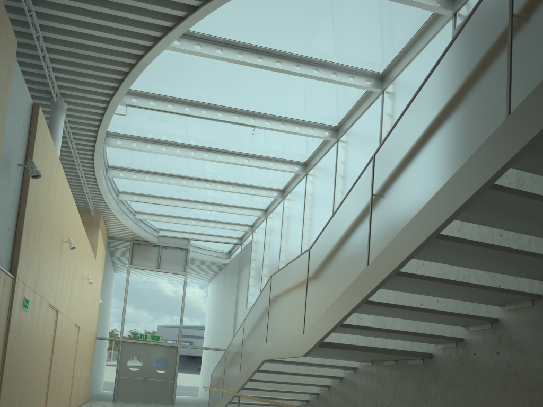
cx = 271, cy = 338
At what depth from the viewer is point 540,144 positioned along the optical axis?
2.41m

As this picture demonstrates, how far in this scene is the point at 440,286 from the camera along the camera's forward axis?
3762 millimetres

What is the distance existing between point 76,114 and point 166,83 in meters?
1.62

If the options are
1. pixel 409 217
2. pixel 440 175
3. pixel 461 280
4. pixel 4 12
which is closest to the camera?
pixel 440 175

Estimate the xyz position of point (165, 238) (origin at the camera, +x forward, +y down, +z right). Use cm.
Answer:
(1623, -359, -383)

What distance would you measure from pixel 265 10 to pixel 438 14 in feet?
7.41

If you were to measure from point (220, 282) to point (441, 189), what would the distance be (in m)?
14.2

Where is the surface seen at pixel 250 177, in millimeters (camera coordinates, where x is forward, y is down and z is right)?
(11358, -4049, -528)

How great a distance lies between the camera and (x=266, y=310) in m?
6.67

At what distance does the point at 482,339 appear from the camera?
14.9ft

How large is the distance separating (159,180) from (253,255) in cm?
423

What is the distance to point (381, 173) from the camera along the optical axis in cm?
372

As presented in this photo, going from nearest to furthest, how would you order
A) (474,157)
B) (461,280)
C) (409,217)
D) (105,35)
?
(474,157) < (409,217) < (461,280) < (105,35)

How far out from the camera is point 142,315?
623 inches

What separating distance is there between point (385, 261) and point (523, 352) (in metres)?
1.67

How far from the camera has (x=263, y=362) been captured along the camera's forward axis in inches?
260

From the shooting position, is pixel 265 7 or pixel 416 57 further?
pixel 416 57

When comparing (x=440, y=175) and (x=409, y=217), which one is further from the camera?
(x=409, y=217)

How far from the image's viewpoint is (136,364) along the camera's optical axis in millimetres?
15702

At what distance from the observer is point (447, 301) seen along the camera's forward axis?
5134 mm

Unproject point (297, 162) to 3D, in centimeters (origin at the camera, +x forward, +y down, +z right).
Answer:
(1039, -406, 61)

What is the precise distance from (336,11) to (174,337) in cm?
1185

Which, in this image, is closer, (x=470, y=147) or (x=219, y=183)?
(x=470, y=147)
